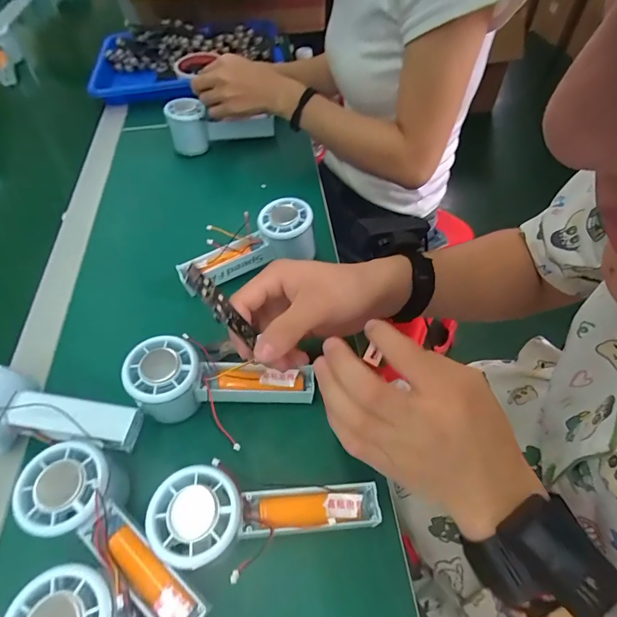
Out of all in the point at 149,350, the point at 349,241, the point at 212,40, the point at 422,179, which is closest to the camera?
the point at 149,350

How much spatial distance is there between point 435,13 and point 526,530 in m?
0.460

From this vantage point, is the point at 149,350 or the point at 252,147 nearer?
the point at 149,350

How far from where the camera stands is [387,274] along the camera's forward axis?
0.321 m

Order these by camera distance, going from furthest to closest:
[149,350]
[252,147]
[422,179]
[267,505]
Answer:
[252,147] > [422,179] > [149,350] > [267,505]

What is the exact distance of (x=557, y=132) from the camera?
3.05 inches

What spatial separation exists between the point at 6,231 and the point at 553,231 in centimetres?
88.2

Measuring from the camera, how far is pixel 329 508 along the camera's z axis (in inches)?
10.66

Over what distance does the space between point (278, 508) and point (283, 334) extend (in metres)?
0.121

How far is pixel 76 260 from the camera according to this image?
0.593 metres

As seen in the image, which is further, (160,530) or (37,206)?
(37,206)

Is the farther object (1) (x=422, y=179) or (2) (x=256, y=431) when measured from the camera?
(1) (x=422, y=179)

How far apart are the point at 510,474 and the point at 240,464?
0.198 m

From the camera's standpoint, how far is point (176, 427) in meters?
0.338

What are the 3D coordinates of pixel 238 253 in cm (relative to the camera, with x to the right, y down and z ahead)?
(-7.4, -5.8, 41.4)

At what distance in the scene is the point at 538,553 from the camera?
196mm

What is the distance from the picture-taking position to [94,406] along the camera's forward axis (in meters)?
0.324

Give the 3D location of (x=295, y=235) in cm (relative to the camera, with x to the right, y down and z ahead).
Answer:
(-1.3, -7.5, 39.9)

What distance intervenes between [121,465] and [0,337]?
749 millimetres

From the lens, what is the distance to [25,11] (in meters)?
1.135

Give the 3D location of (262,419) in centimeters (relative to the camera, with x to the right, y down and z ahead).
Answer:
(-4.0, 9.6, 34.1)

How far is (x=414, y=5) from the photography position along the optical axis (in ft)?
1.344

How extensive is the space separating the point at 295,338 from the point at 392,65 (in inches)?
15.76
